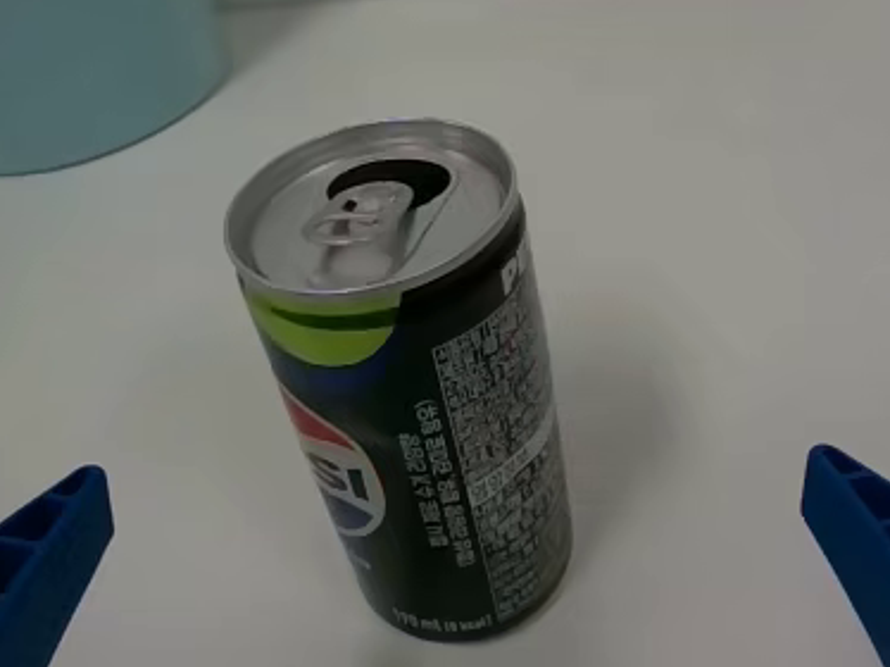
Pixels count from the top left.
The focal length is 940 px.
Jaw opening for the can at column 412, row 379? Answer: 5.0 cm
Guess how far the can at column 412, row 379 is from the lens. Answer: 15.7 cm
